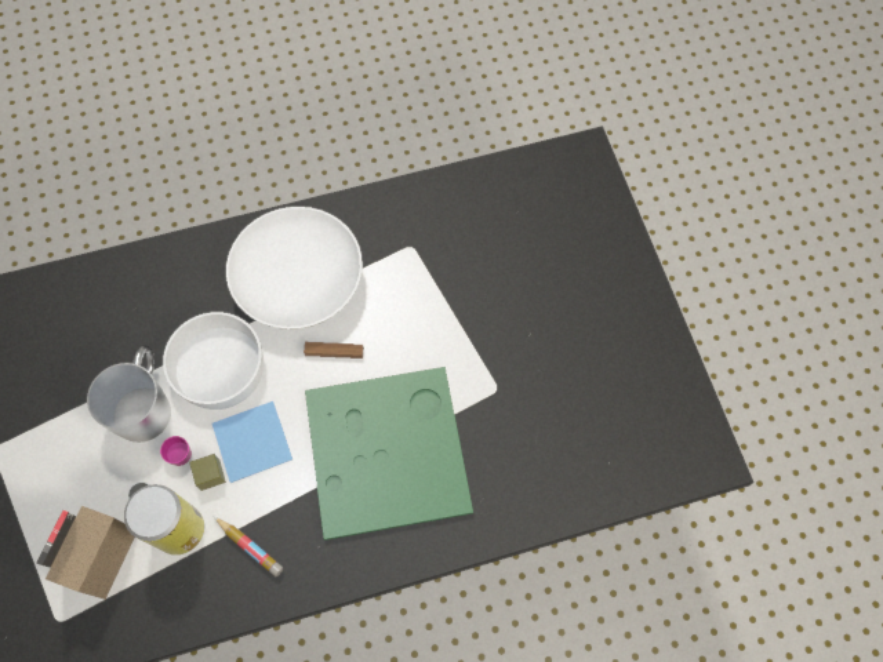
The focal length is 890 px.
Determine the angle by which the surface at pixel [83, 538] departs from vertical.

90°

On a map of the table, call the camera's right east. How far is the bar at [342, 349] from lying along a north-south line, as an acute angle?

88°

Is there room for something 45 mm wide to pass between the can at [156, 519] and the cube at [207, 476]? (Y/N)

N

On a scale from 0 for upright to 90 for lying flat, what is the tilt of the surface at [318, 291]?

88°

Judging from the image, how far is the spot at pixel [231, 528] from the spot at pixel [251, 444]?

114 mm

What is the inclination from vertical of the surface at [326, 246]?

57°

